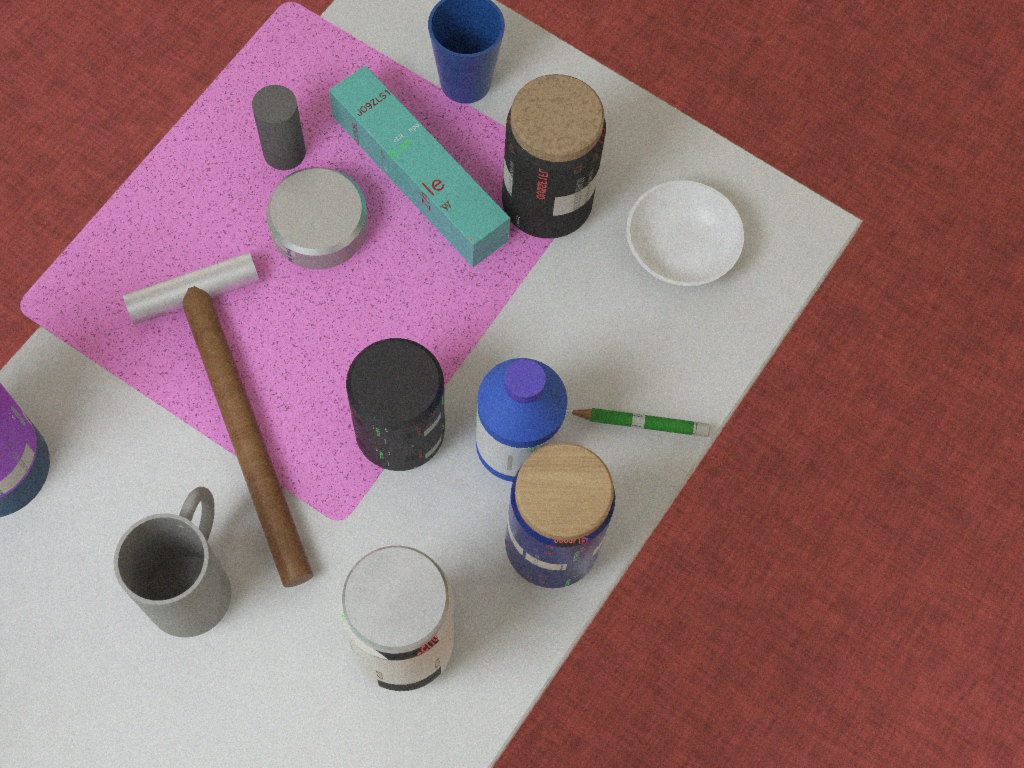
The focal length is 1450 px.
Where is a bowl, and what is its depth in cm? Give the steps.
Position in the image: (685, 233)
Opposite edges: (627, 233), (743, 233)
Size in pixels = 743 - 627 = 116 px
True size ~ 10.0 cm
Distance = focal length * true size / size in pixels = 1450 * 10.0 / 116 = 125.0 cm
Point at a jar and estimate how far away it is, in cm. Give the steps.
Position in the image: (552, 155)
Opposite edges: (504, 153), (600, 159)
Size in pixels = sqrt((600 - 504)**2 + (159 - 153)**2) = 96 px
True size ~ 7.7 cm
Distance = focal length * true size / size in pixels = 1450 * 7.7 / 96 = 116.3 cm
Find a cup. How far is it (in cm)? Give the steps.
Position in the image: (466, 36)
Opposite edges: (433, 52), (498, 52)
Size in pixels = 498 - 433 = 65 px
True size ~ 5.5 cm
Distance = focal length * true size / size in pixels = 1450 * 5.5 / 65 = 122.7 cm
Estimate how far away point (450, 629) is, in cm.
103.3
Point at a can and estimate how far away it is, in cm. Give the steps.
Position in the image: (317, 218)
Opposite edges: (309, 168), (325, 268)
Size in pixels = sqrt((325 - 309)**2 + (268 - 168)**2) = 101 px
True size ~ 8.8 cm
Distance = focal length * true size / size in pixels = 1450 * 8.8 / 101 = 126.3 cm
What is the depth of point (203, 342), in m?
1.191
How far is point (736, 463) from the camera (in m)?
2.061
